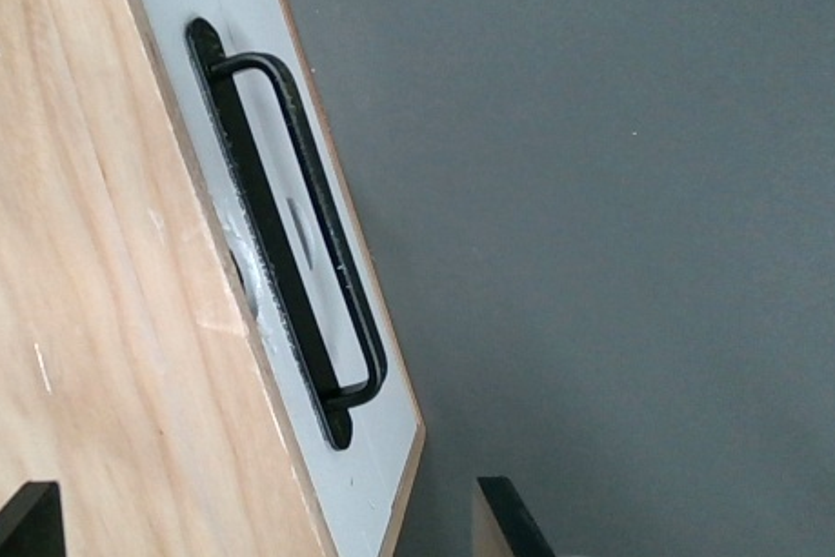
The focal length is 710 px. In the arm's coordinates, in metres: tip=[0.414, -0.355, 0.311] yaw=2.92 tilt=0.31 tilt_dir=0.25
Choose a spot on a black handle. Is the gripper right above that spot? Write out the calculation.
Black handle: pixel (335, 397)
Going straight down, the gripper lands at: (431, 246)
Gap right in the image ≈ -0.025 m
Gap up in the image ≈ -0.039 m
Image right, in the arm's axes = (cos(yaw), sin(yaw)) = (cos(2.92), sin(2.92)) = (-0.976, 0.220)
Image up, in the arm's axes = (-sin(yaw), cos(yaw)) = (-0.220, -0.976)
Move = gap right * image right + gap up * image up = -0.025 * (-0.976, 0.220) + (-0.039) * (-0.220, -0.976) = (0.033, 0.033) m
New position = tip + move = (0.414, -0.355) + (0.033, 0.033) = (0.447, -0.322) m
Distance to move = sqrt(0.033^2 + 0.033^2) = 0.047 m
Lined up (within 0.02 m)? 0.047 >= 0.02, so no
